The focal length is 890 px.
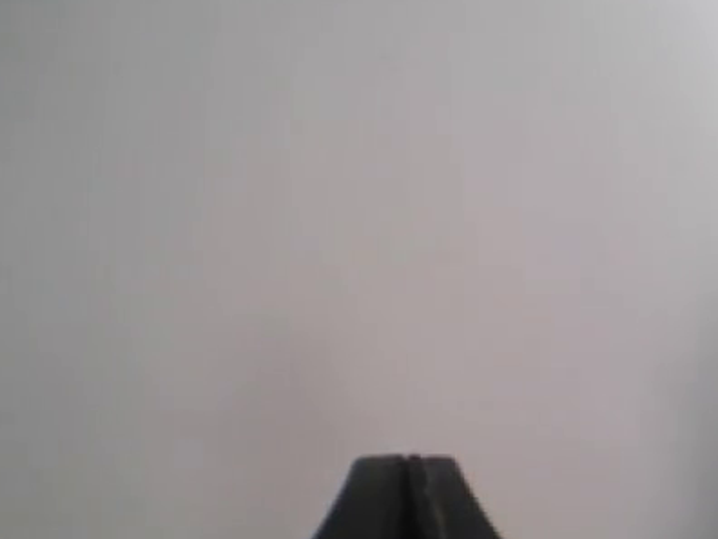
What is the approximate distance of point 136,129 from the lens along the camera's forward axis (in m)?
0.692

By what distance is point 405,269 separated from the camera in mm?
804

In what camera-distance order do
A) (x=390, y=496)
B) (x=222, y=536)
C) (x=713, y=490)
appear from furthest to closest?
(x=713, y=490) → (x=222, y=536) → (x=390, y=496)

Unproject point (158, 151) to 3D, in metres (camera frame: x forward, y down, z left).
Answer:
(0.700, -0.091, 0.154)

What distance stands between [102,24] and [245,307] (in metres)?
0.241

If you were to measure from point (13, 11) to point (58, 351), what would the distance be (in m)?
0.245

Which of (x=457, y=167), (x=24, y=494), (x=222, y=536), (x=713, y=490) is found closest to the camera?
(x=24, y=494)

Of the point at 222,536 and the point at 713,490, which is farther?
the point at 713,490

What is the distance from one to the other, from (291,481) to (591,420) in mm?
335

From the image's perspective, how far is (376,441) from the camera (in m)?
0.807

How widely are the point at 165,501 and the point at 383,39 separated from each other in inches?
16.80

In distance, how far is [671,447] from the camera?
0.970m

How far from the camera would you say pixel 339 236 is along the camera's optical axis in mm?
773

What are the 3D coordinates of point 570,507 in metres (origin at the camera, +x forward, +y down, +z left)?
(0.917, 0.247, -0.220)

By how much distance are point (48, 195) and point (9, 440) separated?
7.12 inches

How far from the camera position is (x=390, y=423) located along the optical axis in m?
0.811

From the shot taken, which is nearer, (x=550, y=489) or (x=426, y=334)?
(x=426, y=334)

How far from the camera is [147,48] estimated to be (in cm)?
69.1

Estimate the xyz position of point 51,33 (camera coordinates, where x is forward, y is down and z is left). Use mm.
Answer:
(662, -169, 220)

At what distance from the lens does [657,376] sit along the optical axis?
37.43 inches

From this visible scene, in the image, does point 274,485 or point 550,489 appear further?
point 550,489

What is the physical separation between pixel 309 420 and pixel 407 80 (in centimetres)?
31.0

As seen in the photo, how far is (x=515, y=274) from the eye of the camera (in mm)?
859
